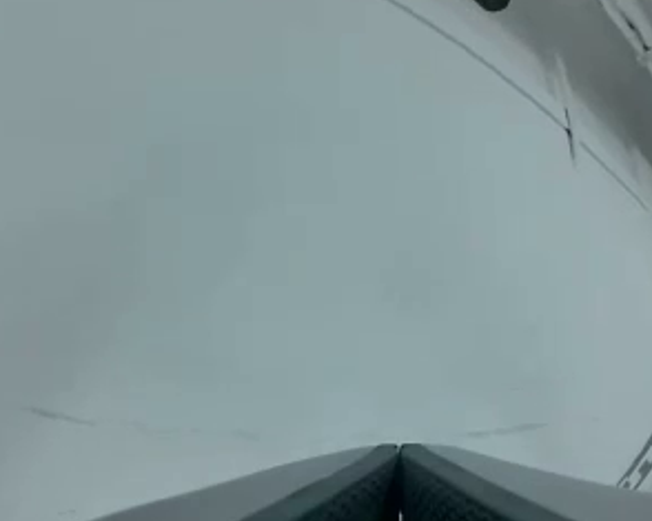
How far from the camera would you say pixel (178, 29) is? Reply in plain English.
In camera coordinates, pixel (178, 29) has a depth of 53.7 cm.
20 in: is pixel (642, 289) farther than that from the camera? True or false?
true
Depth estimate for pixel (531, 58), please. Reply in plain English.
Pixel (531, 58) has a depth from the camera of 101.8 cm.
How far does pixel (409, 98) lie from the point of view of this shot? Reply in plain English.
The distance between the lens and pixel (409, 98) is 70.8 cm.
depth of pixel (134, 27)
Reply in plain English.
Along the camera's viewing axis, pixel (134, 27) is 50.7 cm out.
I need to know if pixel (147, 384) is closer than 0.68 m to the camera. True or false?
true
